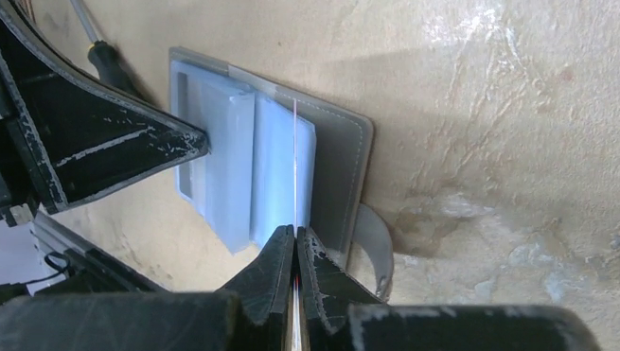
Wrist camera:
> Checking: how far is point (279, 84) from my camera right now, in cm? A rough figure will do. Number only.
21
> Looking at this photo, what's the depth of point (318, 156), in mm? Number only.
202
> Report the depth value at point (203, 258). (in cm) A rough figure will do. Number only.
32
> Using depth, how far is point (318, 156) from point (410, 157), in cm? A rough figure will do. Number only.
5
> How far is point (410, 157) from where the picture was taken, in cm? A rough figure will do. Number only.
17
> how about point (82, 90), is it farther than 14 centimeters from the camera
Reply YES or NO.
YES
